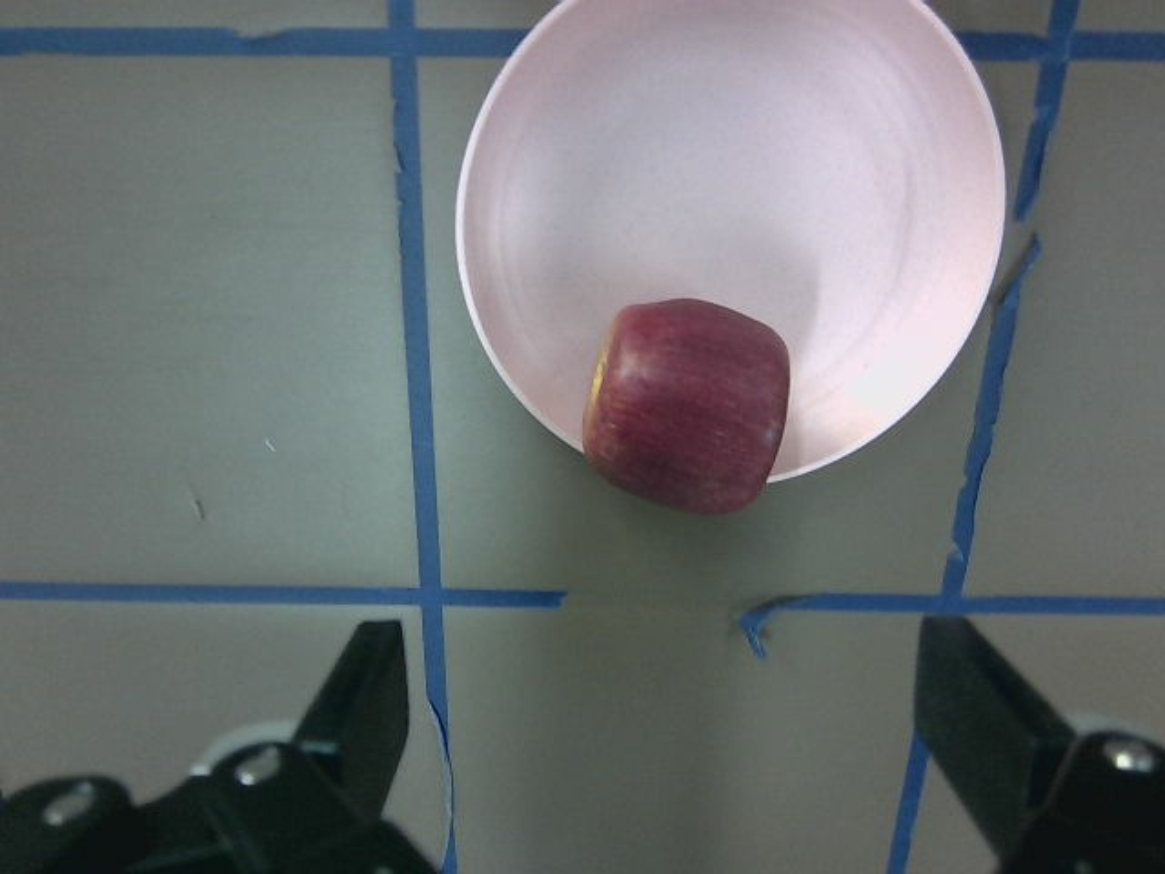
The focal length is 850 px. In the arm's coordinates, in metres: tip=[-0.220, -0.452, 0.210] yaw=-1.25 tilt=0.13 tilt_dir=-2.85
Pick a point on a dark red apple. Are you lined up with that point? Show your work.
Dark red apple: pixel (688, 390)
Going straight down, the gripper lands at: (641, 422)
Offset right in the image ≈ 0.015 m
Offset up in the image ≈ 0.010 m
Image right, in the arm's axes = (cos(yaw), sin(yaw)) = (cos(-1.25), sin(-1.25)) = (0.315, -0.949)
Image up, in the arm's axes = (-sin(yaw), cos(yaw)) = (0.949, 0.315)
Move = offset right × image right + offset up × image up = 0.015 × (0.315, -0.949) + 0.010 × (0.949, 0.315) = (0.014, -0.011) m
Target = tip + move = (-0.220, -0.452) + (0.014, -0.011) = (-0.206, -0.463) m
Distance to move = √(0.014² + (-0.011)²) = 0.018 m
Lined up (within 0.02 m)? 0.018 < 0.02, so yes
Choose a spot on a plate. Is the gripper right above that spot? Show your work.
Plate: pixel (787, 162)
Going straight down, the gripper lands at: (641, 422)
Offset right in the image ≈ 0.056 m
Offset up in the image ≈ 0.078 m
Image right, in the arm's axes = (cos(yaw), sin(yaw)) = (cos(-1.25), sin(-1.25)) = (0.315, -0.949)
Image up, in the arm's axes = (-sin(yaw), cos(yaw)) = (0.949, 0.315)
Move = offset right × image right + offset up × image up = 0.056 × (0.315, -0.949) + 0.078 × (0.949, 0.315) = (0.092, -0.029) m
Target = tip + move = (-0.220, -0.452) + (0.092, -0.029) = (-0.128, -0.481) m
Distance to move = √(0.092² + (-0.029)²) = 0.096 m
Lined up (within 0.02 m)? 0.096 ≥ 0.02, so no
